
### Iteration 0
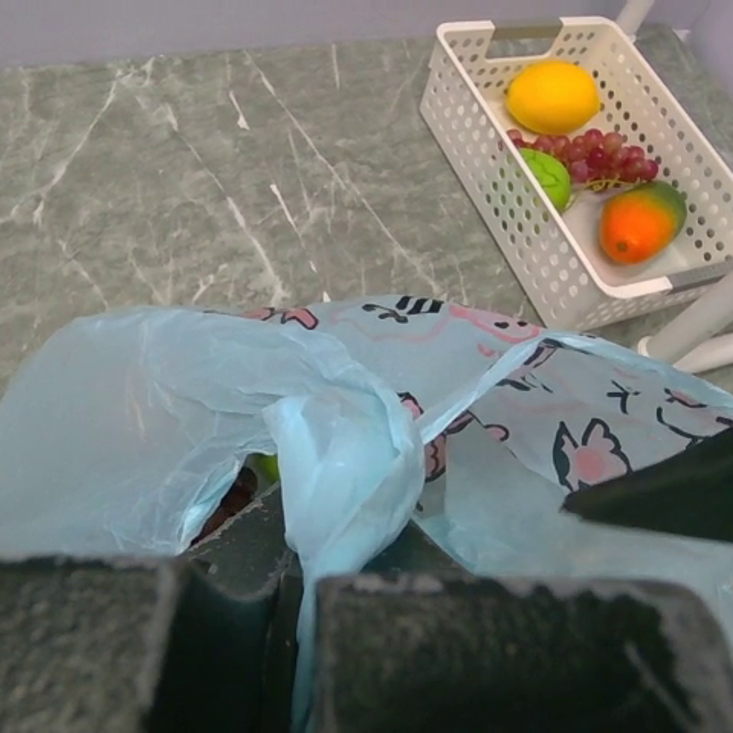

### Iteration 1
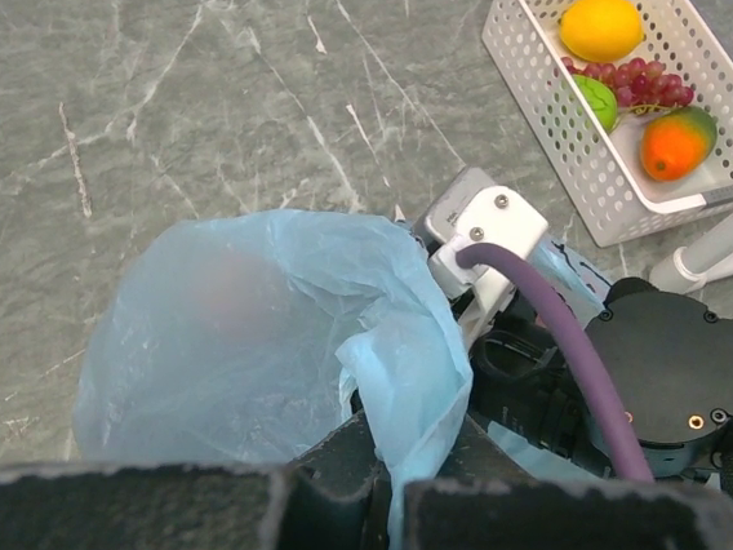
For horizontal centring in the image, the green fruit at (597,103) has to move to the left.
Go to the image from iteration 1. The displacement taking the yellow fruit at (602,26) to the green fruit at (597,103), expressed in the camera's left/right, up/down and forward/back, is 24 mm to the left, 107 mm down and 72 mm back.
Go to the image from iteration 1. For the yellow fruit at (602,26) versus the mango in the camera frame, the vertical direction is up.
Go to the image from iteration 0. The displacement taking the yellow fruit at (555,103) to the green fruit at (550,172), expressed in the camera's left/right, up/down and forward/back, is 26 mm to the left, 88 mm down and 77 mm back.
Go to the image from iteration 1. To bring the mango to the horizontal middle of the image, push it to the left.
